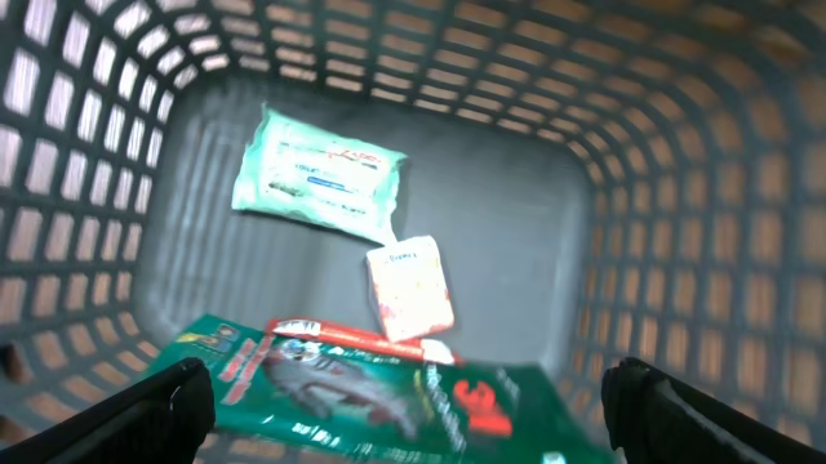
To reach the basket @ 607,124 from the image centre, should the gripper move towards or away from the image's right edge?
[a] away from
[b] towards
b
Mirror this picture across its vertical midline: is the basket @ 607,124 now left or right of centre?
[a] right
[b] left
b
